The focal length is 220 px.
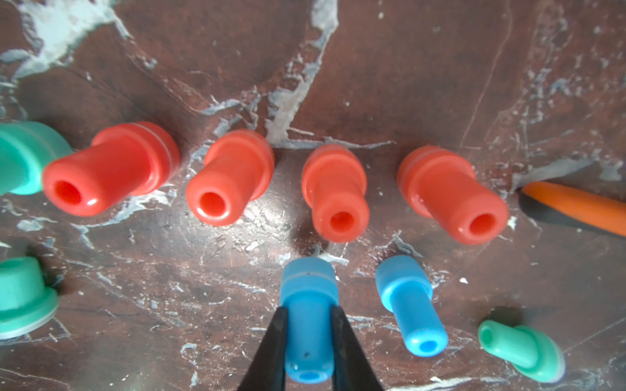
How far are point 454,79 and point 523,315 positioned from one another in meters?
0.154

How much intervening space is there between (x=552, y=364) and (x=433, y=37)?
0.176 metres

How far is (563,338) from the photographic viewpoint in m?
0.151

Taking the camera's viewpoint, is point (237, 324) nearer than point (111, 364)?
Yes

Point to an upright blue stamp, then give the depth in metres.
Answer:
(309, 287), 0.092 metres

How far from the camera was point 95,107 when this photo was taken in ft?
0.297

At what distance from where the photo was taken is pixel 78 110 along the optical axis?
0.300 feet

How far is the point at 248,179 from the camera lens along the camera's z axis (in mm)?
73

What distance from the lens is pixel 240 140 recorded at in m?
0.081

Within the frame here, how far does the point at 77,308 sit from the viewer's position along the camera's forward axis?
0.143 metres

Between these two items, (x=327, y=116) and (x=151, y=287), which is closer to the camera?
(x=327, y=116)

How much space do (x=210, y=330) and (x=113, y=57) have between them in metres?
0.153

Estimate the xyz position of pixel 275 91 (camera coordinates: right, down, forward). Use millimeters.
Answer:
(-13, -38, 88)

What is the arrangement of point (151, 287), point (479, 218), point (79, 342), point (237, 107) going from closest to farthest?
point (479, 218) < point (237, 107) < point (151, 287) < point (79, 342)

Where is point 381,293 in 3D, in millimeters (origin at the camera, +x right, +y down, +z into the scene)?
(39, 50, 116)

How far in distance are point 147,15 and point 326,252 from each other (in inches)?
4.74

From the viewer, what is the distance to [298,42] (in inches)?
3.18

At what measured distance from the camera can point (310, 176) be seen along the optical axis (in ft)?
0.279
